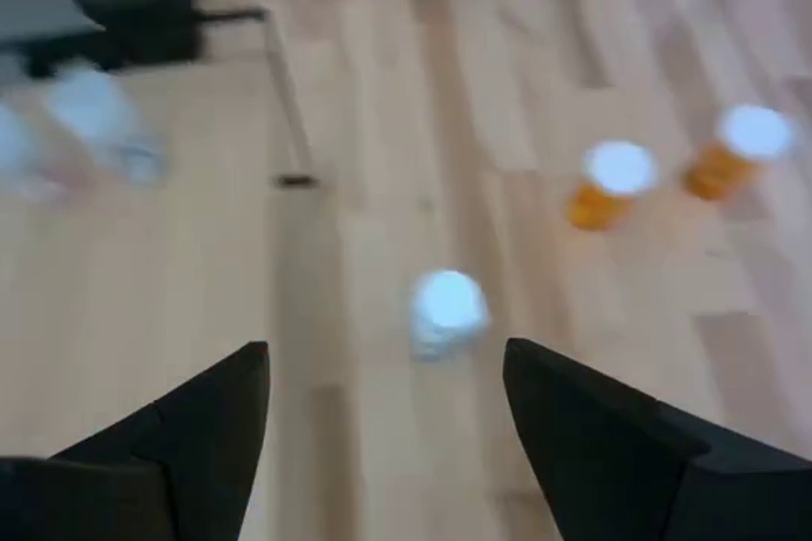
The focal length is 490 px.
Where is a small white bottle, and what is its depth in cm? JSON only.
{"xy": [449, 305], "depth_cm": 31.0}
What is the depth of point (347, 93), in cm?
49.1
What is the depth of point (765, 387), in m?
0.349
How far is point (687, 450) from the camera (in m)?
0.059
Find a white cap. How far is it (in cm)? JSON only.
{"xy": [620, 167], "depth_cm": 35.4}
